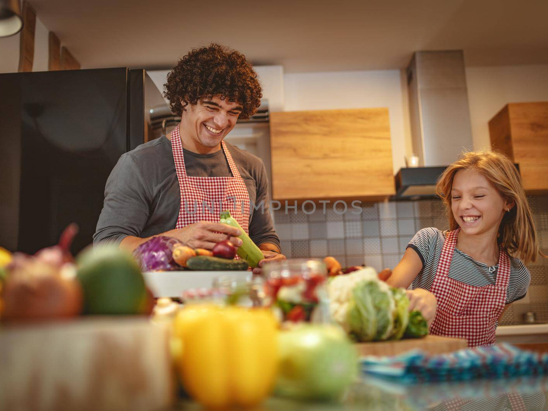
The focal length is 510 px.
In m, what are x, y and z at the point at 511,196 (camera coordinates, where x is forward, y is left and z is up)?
(1.71, -0.80, 0.03)

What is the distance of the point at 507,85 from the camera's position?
3584 millimetres

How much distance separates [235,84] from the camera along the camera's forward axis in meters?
1.58

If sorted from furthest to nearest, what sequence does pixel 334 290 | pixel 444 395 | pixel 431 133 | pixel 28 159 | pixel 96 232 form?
pixel 431 133 → pixel 28 159 → pixel 96 232 → pixel 334 290 → pixel 444 395

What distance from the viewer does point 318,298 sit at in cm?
58

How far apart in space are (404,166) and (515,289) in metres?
1.97

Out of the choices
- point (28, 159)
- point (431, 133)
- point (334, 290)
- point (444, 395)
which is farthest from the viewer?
point (431, 133)

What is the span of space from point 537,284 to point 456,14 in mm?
1783

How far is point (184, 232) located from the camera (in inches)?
43.7

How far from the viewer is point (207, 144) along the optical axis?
5.31ft

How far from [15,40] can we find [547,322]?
3.46m

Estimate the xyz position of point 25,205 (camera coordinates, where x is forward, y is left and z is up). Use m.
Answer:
(2.11, 1.04, 0.00)

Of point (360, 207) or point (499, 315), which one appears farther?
point (360, 207)

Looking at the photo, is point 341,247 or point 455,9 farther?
point 341,247

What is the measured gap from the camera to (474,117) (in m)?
3.52

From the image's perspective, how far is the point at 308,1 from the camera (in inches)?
105

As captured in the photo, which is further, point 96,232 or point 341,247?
point 341,247

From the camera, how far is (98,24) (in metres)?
2.82

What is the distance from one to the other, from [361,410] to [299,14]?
2.65 metres

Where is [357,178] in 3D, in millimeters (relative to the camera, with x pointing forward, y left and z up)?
(3127, -512, 166)

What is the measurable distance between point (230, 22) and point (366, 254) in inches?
66.8

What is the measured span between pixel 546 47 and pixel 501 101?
427 mm

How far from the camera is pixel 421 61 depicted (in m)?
3.32
